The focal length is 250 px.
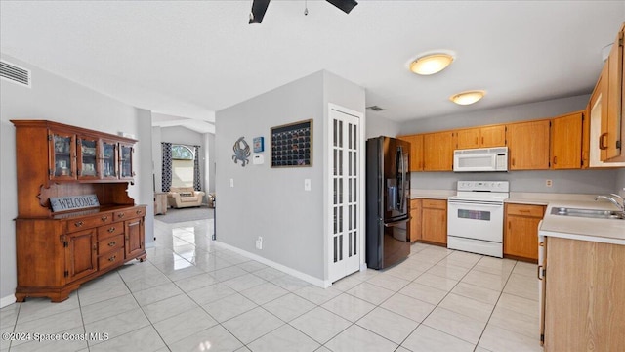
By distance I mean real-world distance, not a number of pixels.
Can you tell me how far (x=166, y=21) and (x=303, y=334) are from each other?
2.71 m

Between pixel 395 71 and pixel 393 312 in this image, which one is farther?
pixel 395 71

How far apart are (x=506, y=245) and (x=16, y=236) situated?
6136 mm

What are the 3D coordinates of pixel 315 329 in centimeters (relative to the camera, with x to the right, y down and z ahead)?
(3, 128, 208)

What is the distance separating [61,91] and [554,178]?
701cm

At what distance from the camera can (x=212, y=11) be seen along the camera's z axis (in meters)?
1.81

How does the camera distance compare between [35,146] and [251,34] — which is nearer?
[251,34]

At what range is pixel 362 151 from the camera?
11.0ft

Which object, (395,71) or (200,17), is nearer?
(200,17)

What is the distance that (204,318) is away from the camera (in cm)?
223

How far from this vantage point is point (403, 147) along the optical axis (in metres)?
3.74

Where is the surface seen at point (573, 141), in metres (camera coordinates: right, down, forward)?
(3.61, -0.48, 3.43)

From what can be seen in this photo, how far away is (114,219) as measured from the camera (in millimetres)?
3199

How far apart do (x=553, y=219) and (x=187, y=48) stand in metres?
3.61

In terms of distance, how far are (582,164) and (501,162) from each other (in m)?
0.89

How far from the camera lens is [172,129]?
32.0 ft

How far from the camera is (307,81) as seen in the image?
2.97 meters

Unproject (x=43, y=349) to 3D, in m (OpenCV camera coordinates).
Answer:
(-1.98, 1.28, 1.83)

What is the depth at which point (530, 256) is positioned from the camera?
359 centimetres

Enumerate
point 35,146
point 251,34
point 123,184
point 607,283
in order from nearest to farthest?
point 607,283
point 251,34
point 35,146
point 123,184

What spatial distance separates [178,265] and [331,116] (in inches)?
118

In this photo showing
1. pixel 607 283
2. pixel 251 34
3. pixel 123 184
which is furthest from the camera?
pixel 123 184

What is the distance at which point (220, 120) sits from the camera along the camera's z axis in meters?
4.48
